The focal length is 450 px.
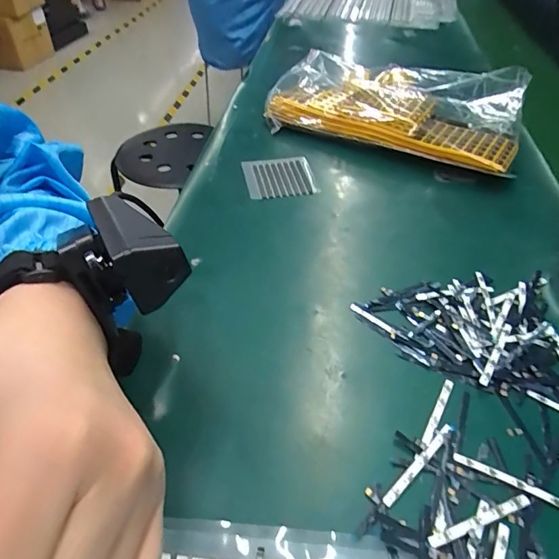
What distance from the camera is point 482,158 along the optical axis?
43.2 cm

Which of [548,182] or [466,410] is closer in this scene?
[466,410]

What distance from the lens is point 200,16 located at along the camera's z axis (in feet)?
5.64

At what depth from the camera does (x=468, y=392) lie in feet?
0.90

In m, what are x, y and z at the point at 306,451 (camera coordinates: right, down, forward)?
(0.015, 0.096, 0.250)

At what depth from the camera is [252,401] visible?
0.891ft

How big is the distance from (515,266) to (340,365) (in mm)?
171

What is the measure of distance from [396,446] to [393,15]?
1.28 metres

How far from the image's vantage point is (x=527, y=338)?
0.30m

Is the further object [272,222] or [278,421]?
[272,222]

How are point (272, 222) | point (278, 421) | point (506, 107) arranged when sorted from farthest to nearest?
1. point (506, 107)
2. point (272, 222)
3. point (278, 421)

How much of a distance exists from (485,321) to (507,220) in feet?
0.43

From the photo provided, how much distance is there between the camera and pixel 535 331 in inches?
11.87

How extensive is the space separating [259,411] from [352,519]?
7.8 cm

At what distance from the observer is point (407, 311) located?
0.32m

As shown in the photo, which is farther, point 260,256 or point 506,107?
point 506,107

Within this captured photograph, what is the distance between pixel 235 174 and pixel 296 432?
0.29 meters

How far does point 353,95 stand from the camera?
517mm

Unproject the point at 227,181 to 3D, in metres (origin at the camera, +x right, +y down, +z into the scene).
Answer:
(-0.052, -0.099, 0.451)

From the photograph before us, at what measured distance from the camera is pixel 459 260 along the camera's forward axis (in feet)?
1.19

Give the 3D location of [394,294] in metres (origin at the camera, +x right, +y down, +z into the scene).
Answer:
(0.086, 0.011, 0.333)

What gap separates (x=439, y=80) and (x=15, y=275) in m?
0.52

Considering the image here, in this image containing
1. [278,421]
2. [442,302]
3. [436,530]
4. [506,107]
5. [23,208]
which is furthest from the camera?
[506,107]
